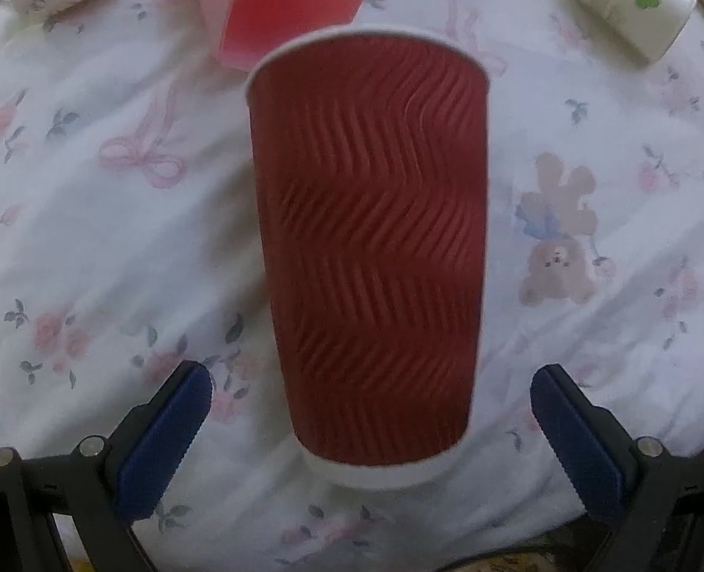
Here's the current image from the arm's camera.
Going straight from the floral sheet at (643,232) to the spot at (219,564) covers twenty-eight centimetres.
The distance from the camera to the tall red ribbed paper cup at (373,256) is ten centimetres.
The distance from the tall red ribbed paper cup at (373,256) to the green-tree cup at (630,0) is twenty-four centimetres.
